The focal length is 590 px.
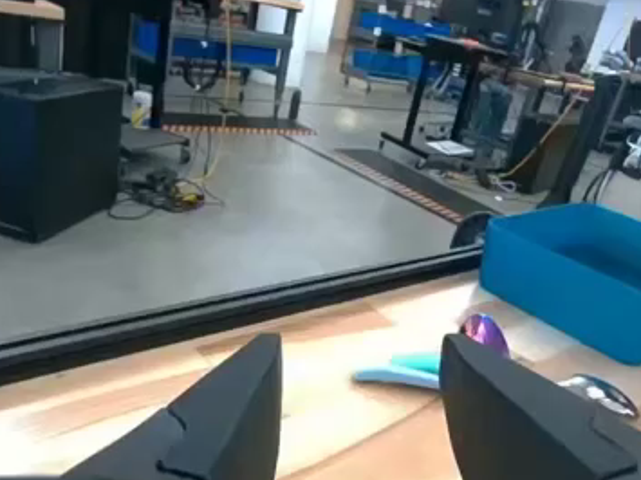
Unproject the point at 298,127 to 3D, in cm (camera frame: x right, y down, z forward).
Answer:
(-19.1, -98.7, 516.4)

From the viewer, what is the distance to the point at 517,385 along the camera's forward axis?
0.269 feet

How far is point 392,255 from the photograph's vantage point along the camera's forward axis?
2933 millimetres

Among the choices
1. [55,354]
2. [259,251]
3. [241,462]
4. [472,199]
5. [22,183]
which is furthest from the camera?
[472,199]

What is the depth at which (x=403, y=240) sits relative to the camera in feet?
10.34

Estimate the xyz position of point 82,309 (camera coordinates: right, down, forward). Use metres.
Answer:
(-0.797, 0.233, 1.933)

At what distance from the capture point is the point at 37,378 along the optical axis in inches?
13.54

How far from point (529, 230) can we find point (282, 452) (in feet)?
1.46

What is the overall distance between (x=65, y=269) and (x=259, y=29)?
133.79 inches

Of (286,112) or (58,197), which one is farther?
(286,112)

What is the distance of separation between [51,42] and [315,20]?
3.65 meters

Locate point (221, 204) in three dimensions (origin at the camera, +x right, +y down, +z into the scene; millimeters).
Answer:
(-529, -186, 3120)

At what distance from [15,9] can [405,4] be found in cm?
392.3

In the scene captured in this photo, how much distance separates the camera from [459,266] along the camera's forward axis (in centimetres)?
62.3

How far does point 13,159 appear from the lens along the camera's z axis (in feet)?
7.05

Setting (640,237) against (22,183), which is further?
(22,183)

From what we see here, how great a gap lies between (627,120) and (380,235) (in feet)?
6.72

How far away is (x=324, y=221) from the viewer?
318.1 cm

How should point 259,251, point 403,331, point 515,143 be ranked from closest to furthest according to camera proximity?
point 403,331, point 259,251, point 515,143

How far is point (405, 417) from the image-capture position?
37.7 cm

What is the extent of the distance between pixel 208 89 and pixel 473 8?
186.7 cm

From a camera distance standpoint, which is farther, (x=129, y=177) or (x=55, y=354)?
(x=129, y=177)

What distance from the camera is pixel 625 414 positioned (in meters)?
0.43
